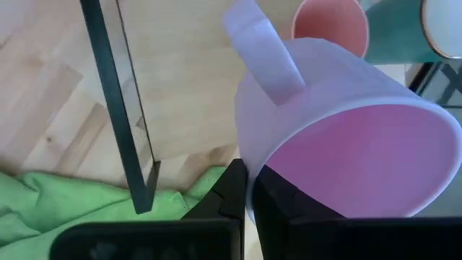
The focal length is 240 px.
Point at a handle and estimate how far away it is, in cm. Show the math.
Location: (257, 43)
Endpoints: (244, 62), (279, 39)
Size in pixels = sqrt((279 - 244)**2 + (62 - 39)**2) = 42 px
True size ~ 1.4 cm
Depth = focal length * true size / size in pixels = 240 * 1.4 / 42 = 8.0 cm
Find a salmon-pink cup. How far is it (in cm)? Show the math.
Location: (330, 20)
Endpoints: (296, 12), (368, 31)
Size in pixels = sqrt((368 - 296)**2 + (31 - 12)**2) = 74 px
True size ~ 6.9 cm
Depth = focal length * true size / size in pixels = 240 * 6.9 / 74 = 22.4 cm
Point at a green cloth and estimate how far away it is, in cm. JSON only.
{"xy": [48, 202], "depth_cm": 30.0}
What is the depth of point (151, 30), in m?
0.284
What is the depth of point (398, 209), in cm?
11.0
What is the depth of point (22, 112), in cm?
29.6
